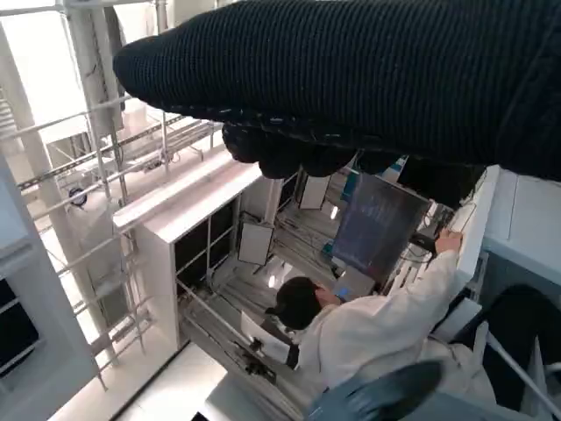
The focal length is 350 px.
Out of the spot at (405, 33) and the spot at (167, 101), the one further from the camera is the spot at (167, 101).
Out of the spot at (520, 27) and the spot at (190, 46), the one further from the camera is the spot at (190, 46).
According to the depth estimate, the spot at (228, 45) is 68 millimetres from the camera.
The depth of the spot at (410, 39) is 57 millimetres.
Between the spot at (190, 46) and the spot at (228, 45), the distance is 9 millimetres.
